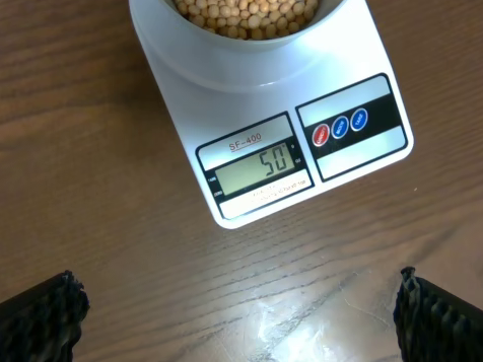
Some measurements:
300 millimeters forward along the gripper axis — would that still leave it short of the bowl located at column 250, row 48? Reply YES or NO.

NO

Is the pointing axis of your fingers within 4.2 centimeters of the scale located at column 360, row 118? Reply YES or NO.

NO

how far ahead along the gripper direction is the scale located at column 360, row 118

approx. 6.0 inches

